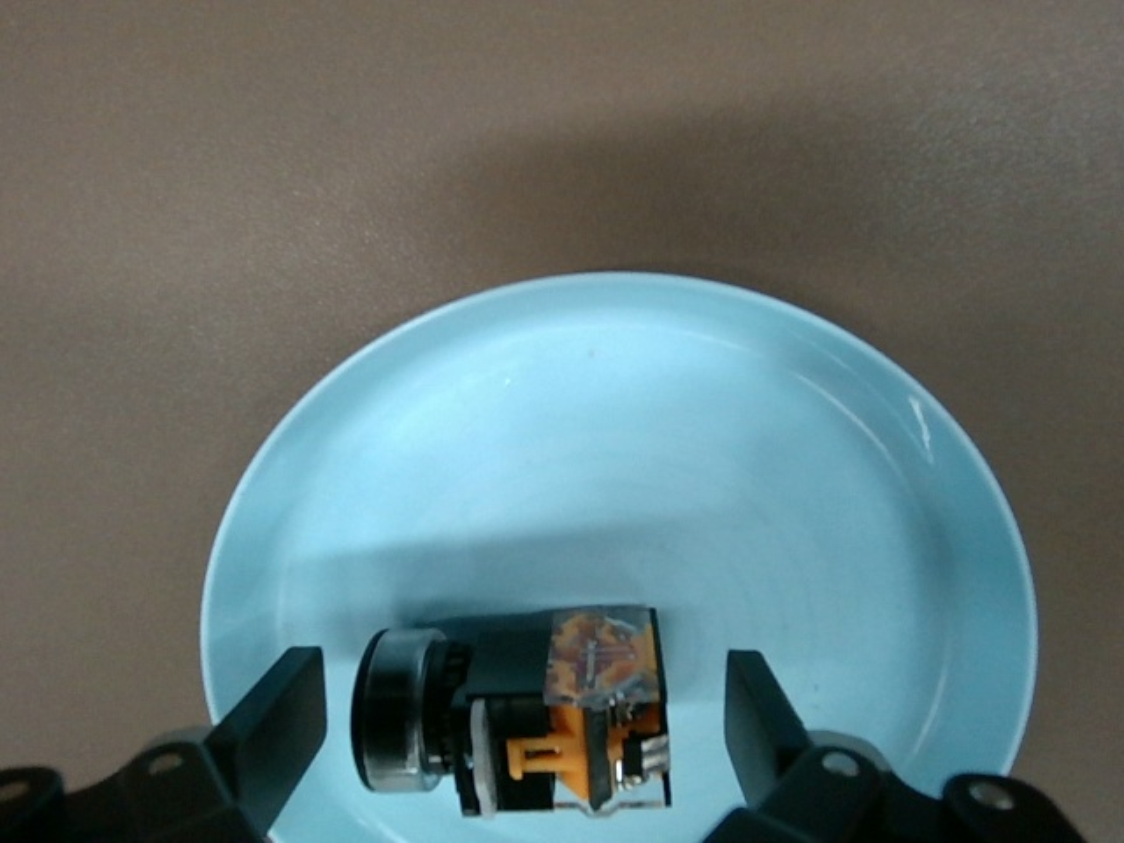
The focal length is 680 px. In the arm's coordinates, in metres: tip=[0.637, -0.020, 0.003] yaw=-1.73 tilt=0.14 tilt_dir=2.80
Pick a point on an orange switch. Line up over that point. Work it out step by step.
Orange switch: pixel (562, 713)
Going straight down, the gripper lands at: (524, 686)
Offset right in the picture: about 0.010 m
Offset up in the picture: about 0.011 m (measured in the arm's xy plane; from this camera angle, the point appears below the landing spot)
Picture right, in the arm's axes = (cos(yaw), sin(yaw)) = (cos(-1.73), sin(-1.73)) = (-0.159, -0.987)
Picture up, in the arm's axes = (-sin(yaw), cos(yaw)) = (0.987, -0.159)
Move = offset right * picture right + offset up * picture up = 0.010 * (-0.159, -0.987) + 0.011 * (0.987, -0.159) = (0.009, -0.012) m
Goal = tip + move = (0.637, -0.020) + (0.009, -0.012) = (0.646, -0.032) m
Length of the move = sqrt(0.009^2 + (-0.012)^2) = 0.015 m
Lined up before moving (within 0.02 m)? 0.015 < 0.02, so yes
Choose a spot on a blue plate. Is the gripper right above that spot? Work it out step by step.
Blue plate: pixel (877, 529)
Going straight down, the gripper lands at: (524, 686)
Offset right in the picture: about 0.080 m
Offset up in the picture: about 0.040 m
Picture right, in the arm's axes = (cos(yaw), sin(yaw)) = (cos(-1.73), sin(-1.73)) = (-0.159, -0.987)
Picture up, in the arm's axes = (-sin(yaw), cos(yaw)) = (0.987, -0.159)
Move = offset right * picture right + offset up * picture up = 0.080 * (-0.159, -0.987) + 0.040 * (0.987, -0.159) = (0.027, -0.085) m
Goal = tip + move = (0.637, -0.020) + (0.027, -0.085) = (0.664, -0.105) m
Length of the move = sqrt(0.027^2 + (-0.085)^2) = 0.089 m
Lined up (within 0.02 m)? 0.089 >= 0.02, so no
